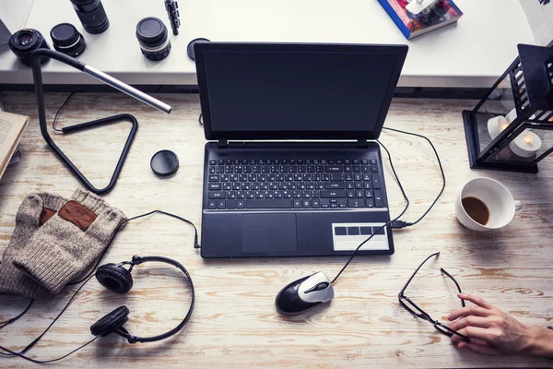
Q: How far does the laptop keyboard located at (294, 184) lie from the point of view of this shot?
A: ~1201 millimeters
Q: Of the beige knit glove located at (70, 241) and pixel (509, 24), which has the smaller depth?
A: the beige knit glove located at (70, 241)
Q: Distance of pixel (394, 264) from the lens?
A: ~1164 millimeters
